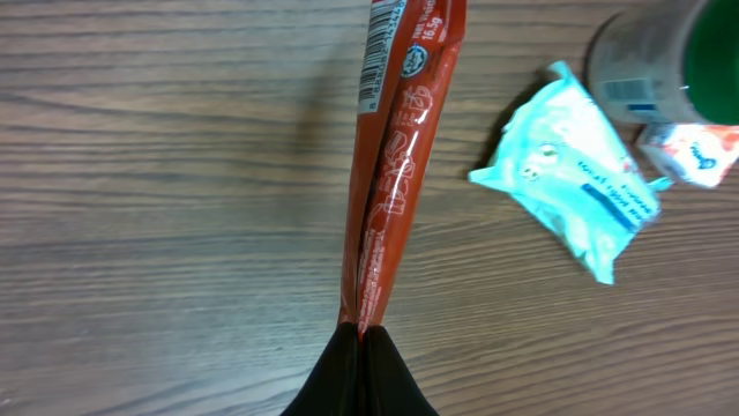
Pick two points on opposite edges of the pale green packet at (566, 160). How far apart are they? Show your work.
Physical span ≈ 10.0 cm
Opposite edges: (513, 118), (647, 223)
Span in pixels = √((647 − 513)² + (223 − 118)²) = 170 px
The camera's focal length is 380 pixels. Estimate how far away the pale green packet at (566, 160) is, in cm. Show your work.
Distance from the camera = focal length × physical span ÷ span in pixels = 380 × 10.0 ÷ 170 = 22.4 cm
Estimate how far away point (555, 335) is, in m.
0.271
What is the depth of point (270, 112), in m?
0.194
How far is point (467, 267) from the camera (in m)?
0.241
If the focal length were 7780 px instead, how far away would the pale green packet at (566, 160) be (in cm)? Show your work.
Distance from the camera = focal length × physical span ÷ span in pixels = 7780 × 10.0 ÷ 170 = 457.6 cm
